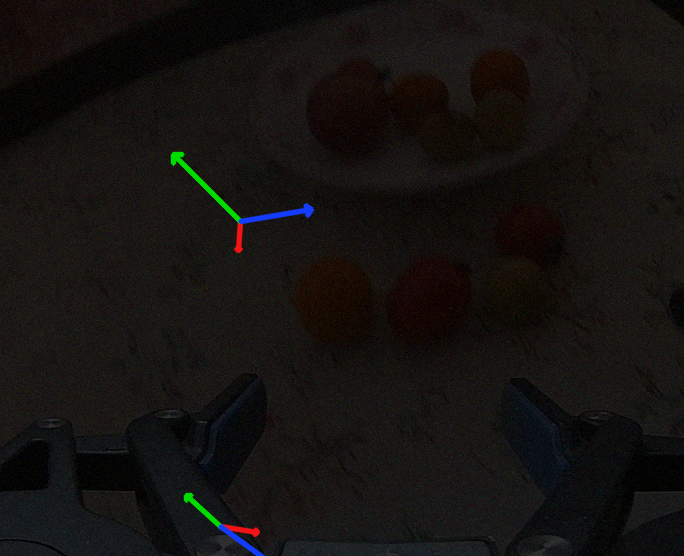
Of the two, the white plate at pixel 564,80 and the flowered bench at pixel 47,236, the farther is the flowered bench.
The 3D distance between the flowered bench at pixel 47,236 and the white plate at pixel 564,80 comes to 0.311m.
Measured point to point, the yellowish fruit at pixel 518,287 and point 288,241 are 0.113m apart.
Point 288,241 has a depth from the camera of 0.261m.
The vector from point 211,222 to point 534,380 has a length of 0.175m.
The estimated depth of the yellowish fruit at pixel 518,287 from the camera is 0.199m.
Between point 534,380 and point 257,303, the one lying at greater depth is point 257,303.
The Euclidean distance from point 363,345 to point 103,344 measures 0.124m.
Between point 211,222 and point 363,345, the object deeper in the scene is point 211,222.
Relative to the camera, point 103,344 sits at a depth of 0.241m.
